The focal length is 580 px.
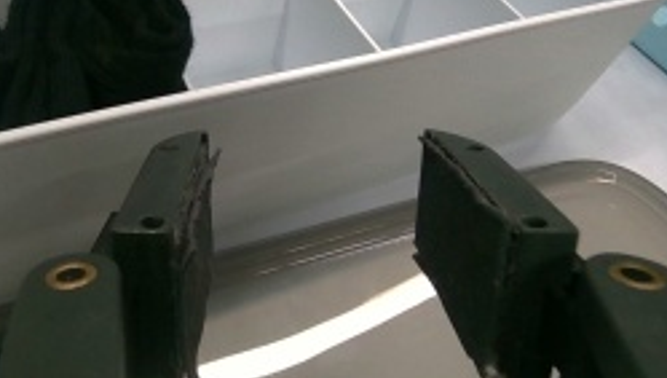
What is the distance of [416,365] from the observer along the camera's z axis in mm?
181

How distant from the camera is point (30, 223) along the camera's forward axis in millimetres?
129

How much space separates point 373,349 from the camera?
7.11 inches

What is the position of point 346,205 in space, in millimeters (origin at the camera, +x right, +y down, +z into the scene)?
(4, 5, 208)

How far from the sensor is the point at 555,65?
197mm

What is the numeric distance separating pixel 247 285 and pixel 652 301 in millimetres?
129

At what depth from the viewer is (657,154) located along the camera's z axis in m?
0.271

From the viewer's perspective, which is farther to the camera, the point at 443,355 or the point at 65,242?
the point at 443,355

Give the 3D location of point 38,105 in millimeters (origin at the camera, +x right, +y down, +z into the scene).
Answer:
(-69, -19, 127)

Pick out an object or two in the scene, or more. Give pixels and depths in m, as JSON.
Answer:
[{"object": "black sock", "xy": [76, 30], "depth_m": 0.143}]

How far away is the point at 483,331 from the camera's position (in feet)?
0.278

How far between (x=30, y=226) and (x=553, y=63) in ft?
0.535

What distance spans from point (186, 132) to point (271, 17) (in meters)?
0.107

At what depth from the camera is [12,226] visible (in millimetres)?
126

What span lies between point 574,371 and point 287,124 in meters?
0.089

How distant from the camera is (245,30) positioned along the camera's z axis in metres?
0.218

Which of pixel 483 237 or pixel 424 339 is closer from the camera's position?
pixel 483 237

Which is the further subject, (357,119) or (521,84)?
(521,84)
